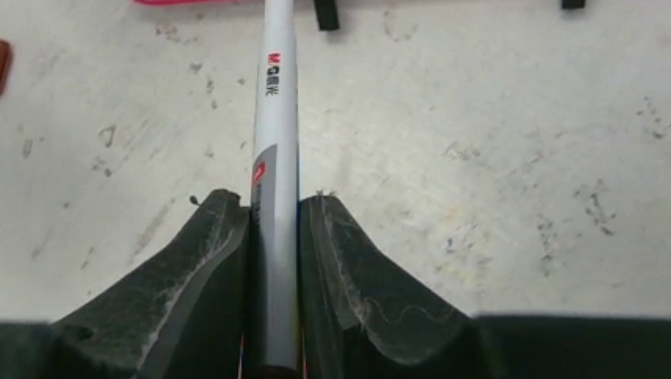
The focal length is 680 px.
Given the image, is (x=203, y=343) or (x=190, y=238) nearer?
(x=203, y=343)

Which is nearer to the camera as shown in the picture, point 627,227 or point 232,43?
point 627,227

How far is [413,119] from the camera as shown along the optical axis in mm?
402

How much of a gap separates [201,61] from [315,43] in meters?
0.076

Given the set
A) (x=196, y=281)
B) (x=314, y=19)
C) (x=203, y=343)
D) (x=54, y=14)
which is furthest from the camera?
(x=54, y=14)

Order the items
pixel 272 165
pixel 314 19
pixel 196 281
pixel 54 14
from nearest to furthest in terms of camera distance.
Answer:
pixel 196 281
pixel 272 165
pixel 314 19
pixel 54 14

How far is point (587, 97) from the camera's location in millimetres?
387

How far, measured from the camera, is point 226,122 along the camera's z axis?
421 mm

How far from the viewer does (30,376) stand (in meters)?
0.031

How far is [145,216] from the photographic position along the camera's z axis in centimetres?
41.9

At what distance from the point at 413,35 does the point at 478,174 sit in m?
0.094

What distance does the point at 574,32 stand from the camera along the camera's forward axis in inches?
15.55

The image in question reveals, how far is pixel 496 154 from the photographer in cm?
39.0

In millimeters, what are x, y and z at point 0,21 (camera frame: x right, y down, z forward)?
(-242, -121, 466)

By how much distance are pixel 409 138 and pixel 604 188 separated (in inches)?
4.23

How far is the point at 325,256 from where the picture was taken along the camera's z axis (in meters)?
0.102

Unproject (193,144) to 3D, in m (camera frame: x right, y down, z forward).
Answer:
(-0.089, -0.028, 0.423)

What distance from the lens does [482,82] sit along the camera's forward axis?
399 millimetres

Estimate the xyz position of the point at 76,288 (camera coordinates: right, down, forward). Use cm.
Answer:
(-16.1, 6.2, 41.9)

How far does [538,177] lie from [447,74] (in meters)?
0.079

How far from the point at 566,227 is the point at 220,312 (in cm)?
31.9

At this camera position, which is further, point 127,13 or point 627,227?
point 127,13

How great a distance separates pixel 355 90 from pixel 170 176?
127 mm
